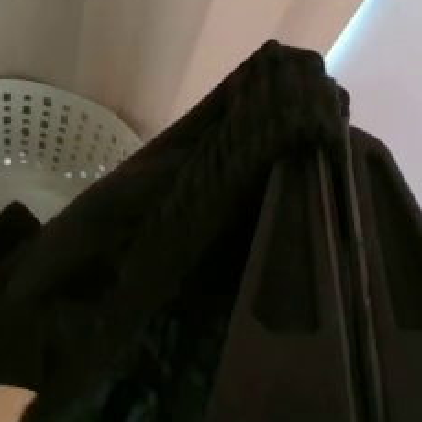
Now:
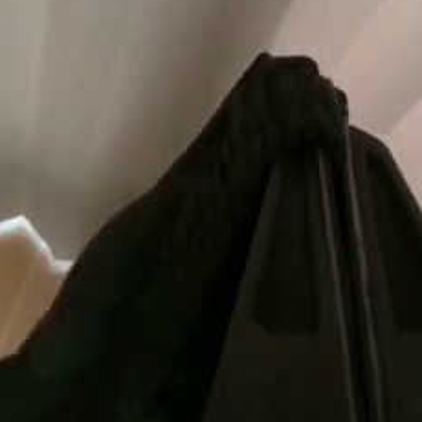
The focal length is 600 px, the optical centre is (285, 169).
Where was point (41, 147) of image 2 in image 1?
out of view
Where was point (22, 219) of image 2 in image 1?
out of view
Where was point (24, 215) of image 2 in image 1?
out of view
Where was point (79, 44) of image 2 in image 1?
out of view
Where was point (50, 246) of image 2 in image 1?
out of view
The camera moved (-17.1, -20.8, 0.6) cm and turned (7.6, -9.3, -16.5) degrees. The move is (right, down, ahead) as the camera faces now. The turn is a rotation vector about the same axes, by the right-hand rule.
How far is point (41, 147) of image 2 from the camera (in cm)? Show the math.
Same point in image 1: out of view, so can't triangulate
Depth by eye ≈ 104.9 cm
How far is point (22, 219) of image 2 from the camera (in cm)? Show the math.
Same point in image 1: out of view, so can't triangulate
Depth by eye ≈ 128.1 cm
